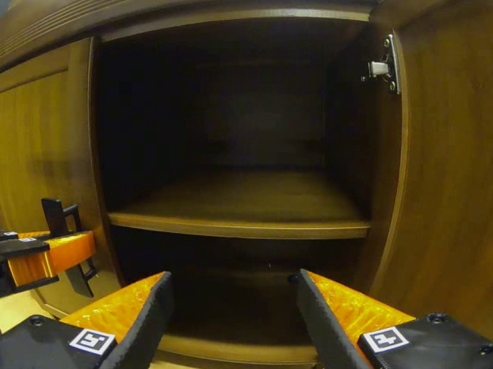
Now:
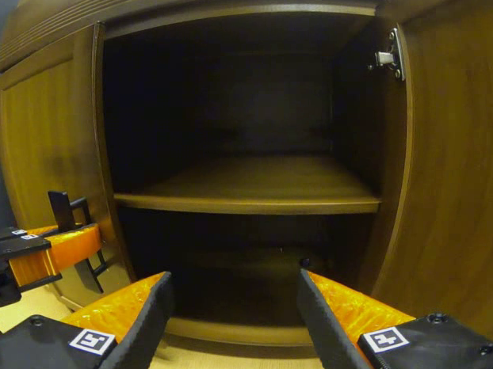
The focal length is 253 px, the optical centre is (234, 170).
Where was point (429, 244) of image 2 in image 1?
[420, 268]
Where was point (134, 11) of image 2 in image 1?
[122, 15]
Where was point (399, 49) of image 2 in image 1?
[394, 57]
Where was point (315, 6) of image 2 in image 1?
[307, 13]
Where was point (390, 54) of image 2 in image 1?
[384, 64]
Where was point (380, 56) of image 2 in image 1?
[374, 67]
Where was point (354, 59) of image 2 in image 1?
[348, 69]
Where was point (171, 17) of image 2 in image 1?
[158, 22]
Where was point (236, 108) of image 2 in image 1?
[227, 119]
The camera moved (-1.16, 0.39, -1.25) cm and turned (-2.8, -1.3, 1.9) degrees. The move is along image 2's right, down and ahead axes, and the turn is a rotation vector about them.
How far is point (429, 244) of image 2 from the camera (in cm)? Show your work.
Same point in image 1: (420, 268)
Lens distortion: too large to triangulate
Depth by eye ≈ 14.0 cm
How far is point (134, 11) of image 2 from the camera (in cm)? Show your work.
Same point in image 1: (122, 15)
Lens distortion: too large to triangulate
Depth by eye ≈ 20.2 cm
